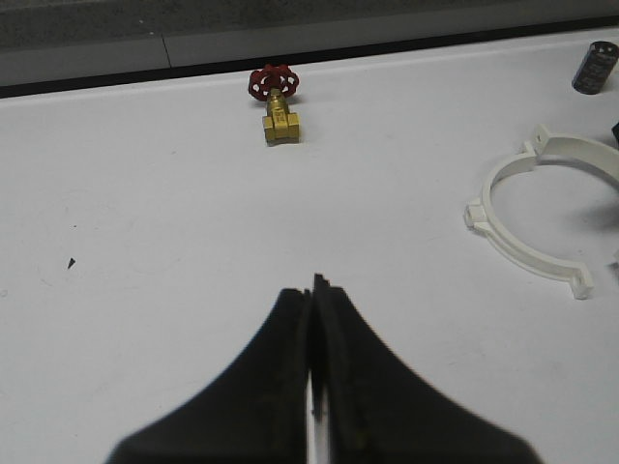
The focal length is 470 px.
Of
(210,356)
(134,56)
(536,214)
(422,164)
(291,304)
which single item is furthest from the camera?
(134,56)

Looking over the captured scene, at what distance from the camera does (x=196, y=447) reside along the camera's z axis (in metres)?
0.057

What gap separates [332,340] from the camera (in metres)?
0.092

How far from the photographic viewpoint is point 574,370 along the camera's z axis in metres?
0.325

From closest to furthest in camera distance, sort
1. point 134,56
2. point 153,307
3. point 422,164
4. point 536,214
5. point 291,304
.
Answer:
point 291,304, point 153,307, point 536,214, point 422,164, point 134,56

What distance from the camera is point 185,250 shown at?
390 mm

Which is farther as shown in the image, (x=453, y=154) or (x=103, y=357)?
(x=453, y=154)

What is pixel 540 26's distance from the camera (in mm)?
582

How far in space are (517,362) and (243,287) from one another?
20.4cm

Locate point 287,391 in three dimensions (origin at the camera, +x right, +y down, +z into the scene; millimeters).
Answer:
(-3, 28, 73)

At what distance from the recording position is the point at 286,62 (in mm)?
551

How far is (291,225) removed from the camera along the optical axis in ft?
1.329

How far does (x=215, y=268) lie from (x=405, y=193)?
17.8cm

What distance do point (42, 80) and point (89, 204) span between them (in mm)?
190

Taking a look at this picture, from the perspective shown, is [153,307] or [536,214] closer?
[153,307]

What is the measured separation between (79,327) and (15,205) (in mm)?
146

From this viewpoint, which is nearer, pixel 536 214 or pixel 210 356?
pixel 210 356

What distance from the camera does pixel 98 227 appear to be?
0.406 meters

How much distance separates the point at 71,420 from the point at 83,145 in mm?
262

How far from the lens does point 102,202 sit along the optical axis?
42.3 cm

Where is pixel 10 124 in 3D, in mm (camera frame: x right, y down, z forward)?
(-306, -88, 488)

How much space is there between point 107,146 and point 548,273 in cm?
40.9

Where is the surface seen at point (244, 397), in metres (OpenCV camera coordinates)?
(-0.010, 0.028, 0.071)
